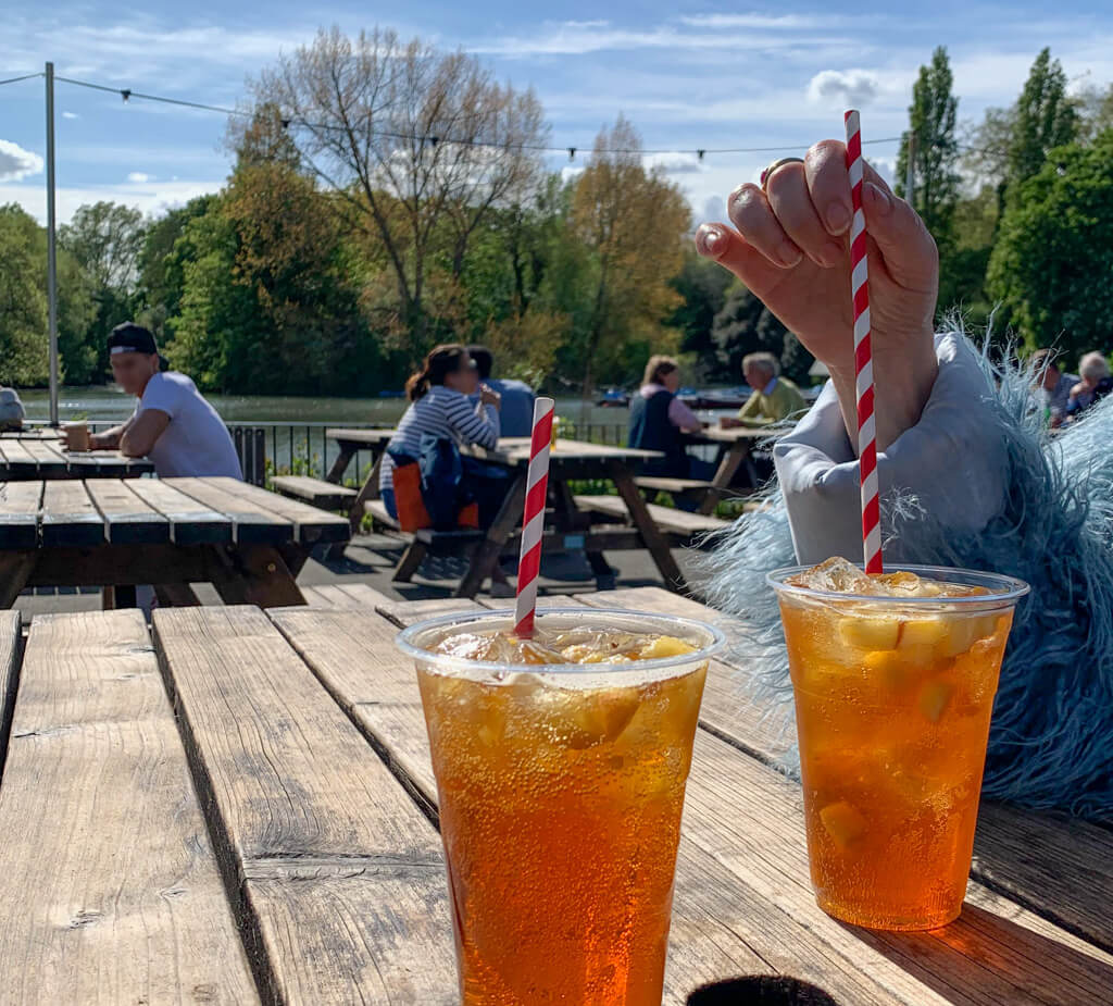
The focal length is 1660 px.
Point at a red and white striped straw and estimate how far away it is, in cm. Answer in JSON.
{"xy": [862, 357], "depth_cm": 63.7}
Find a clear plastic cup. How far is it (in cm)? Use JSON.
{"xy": [895, 740], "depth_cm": 58.7}
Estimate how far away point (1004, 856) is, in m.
0.632
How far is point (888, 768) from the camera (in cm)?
58.8
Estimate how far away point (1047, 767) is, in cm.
68.7
